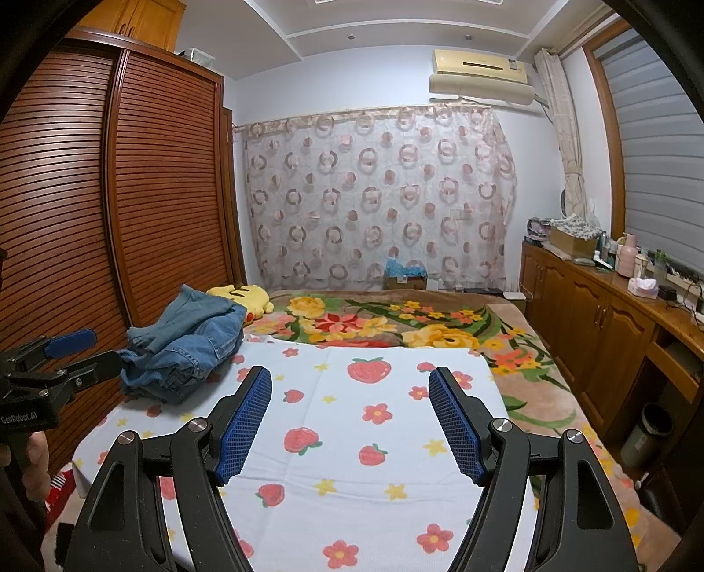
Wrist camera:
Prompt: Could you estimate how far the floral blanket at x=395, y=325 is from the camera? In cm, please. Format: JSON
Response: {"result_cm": 116.0}

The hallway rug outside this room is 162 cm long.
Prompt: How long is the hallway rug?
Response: The hallway rug is 162 cm long.

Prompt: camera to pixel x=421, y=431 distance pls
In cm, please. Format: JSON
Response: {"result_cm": 30.3}

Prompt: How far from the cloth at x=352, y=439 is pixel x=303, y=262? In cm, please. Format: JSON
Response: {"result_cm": 206.5}

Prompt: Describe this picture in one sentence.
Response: A wide-angle view of a bedroom shows gripper jaws in front of a bed with patterned covers, with wooden furniture along both sides of the room.

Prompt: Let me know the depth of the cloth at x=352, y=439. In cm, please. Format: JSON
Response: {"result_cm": 30.1}

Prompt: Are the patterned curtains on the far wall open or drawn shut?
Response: The patterned curtains are drawn shut.

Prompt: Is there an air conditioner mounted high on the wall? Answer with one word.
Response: Yes

